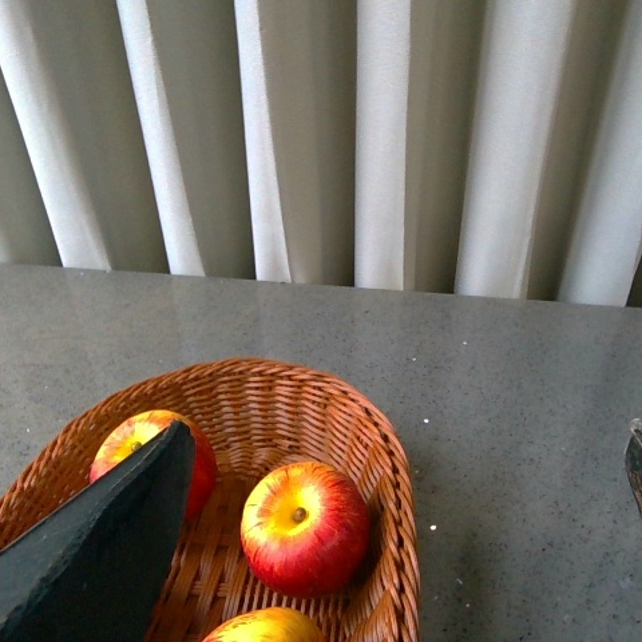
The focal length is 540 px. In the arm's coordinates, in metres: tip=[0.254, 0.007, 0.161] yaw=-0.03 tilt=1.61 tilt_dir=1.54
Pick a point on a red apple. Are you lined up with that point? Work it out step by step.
Red apple: pixel (274, 622)
Where the gripper would land if lowered straight down: below the image
Gap right in the image ≈ -0.039 m
Gap up in the image ≈ 0.062 m
Image right, in the arm's axes = (cos(yaw), sin(yaw)) = (cos(-0.03), sin(-0.03)) = (1.000, -0.030)
Image up, in the arm's axes = (-sin(yaw), cos(yaw)) = (0.030, 1.000)
Move = gap right × image right + gap up × image up = -0.039 × (1.000, -0.030) + 0.062 × (0.030, 1.000) = (-0.037, 0.063) m
New position = tip + move = (0.254, 0.007) + (-0.037, 0.063) = (0.217, 0.070) m
Distance to move = √((-0.037)² + 0.063²) = 0.073 m
Lined up (within 0.02 m)? 0.073 ≥ 0.02, so no
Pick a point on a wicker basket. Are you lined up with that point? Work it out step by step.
Wicker basket: pixel (266, 415)
Where the gripper would land if lowered straight down: below the image
Gap right in the image ≈ -0.071 m
Gap up in the image ≈ 0.253 m
Image right, in the arm's axes = (cos(yaw), sin(yaw)) = (cos(-0.03), sin(-0.03)) = (1.000, -0.030)
Image up, in the arm's axes = (-sin(yaw), cos(yaw)) = (0.030, 1.000)
Move = gap right × image right + gap up × image up = -0.071 × (1.000, -0.030) + 0.253 × (0.030, 1.000) = (-0.063, 0.255) m
New position = tip + move = (0.254, 0.007) + (-0.063, 0.255) = (0.191, 0.262) m
Distance to move = √((-0.063)² + 0.255²) = 0.263 m
Lined up (within 0.02 m)? 0.263 ≥ 0.02, so no
